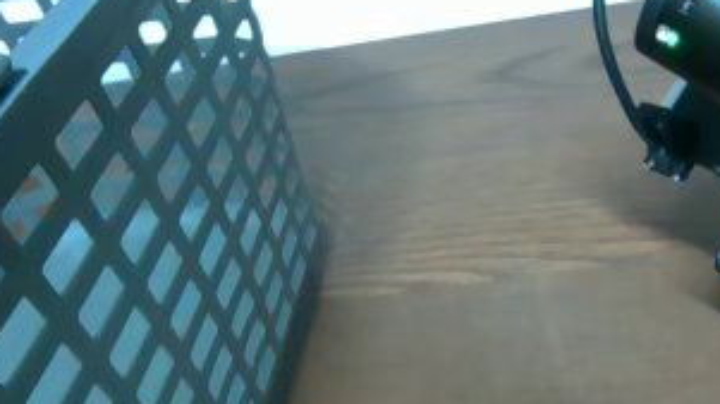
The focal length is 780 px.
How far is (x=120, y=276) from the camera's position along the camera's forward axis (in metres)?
0.309

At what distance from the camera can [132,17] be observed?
1.040ft

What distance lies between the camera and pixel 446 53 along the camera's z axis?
0.741 metres

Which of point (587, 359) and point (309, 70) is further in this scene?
point (309, 70)

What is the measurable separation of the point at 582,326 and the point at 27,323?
0.307 m

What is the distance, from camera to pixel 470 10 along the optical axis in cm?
76.2

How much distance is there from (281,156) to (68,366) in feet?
0.686

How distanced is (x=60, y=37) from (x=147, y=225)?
8.3 centimetres

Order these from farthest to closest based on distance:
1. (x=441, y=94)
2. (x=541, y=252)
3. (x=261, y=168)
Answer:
1. (x=441, y=94)
2. (x=541, y=252)
3. (x=261, y=168)

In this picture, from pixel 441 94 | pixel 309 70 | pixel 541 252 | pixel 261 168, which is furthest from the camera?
pixel 309 70

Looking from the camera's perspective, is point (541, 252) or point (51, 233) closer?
point (51, 233)

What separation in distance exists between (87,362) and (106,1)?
12.4 centimetres

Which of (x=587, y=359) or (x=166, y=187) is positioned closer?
(x=166, y=187)

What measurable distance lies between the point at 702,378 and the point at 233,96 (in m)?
0.291

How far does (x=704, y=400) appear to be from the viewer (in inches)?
15.45

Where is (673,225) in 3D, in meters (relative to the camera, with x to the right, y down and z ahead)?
(0.210, 0.014, 0.496)

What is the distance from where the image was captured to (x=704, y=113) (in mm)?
348

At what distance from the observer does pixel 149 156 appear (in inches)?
13.04

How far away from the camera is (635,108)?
15.05 inches

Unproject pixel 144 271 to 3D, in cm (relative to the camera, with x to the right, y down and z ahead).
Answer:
(-8.1, 2.8, 32.4)

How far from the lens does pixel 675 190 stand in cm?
52.0

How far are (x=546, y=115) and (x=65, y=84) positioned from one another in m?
0.428

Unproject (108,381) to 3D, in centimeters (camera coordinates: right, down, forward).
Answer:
(-8.8, 6.5, 29.8)
